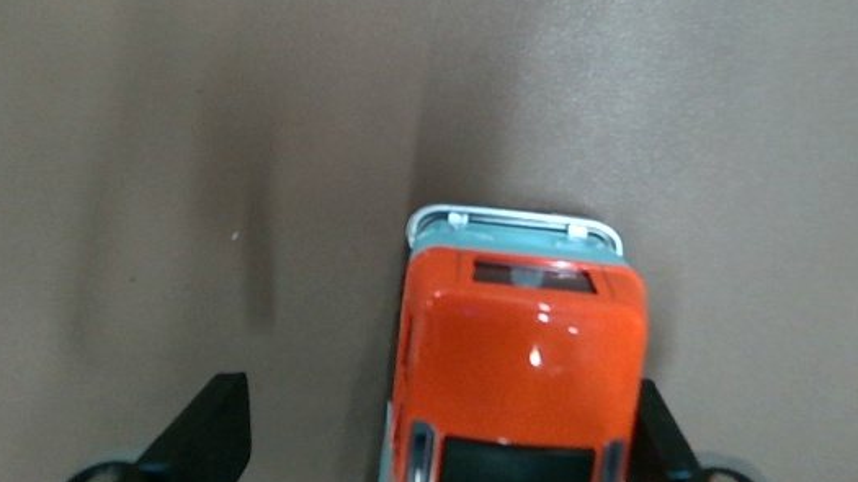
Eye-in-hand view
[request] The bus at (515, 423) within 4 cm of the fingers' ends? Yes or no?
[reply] no
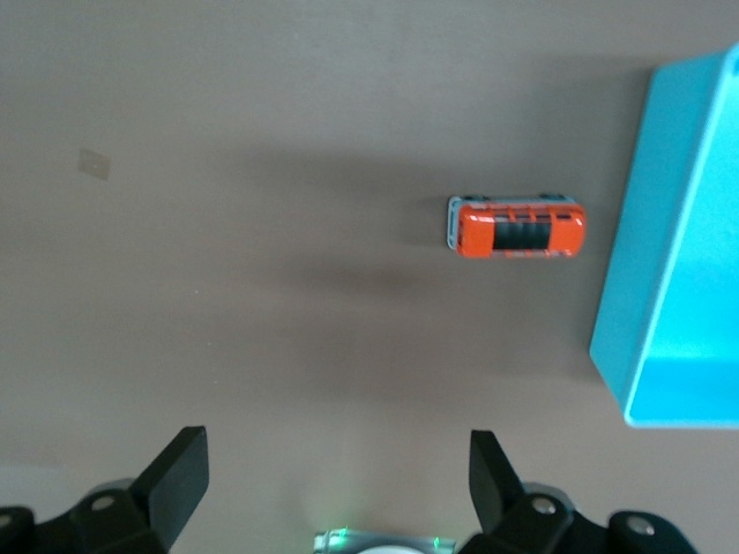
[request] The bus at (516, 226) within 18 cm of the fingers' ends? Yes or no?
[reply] no
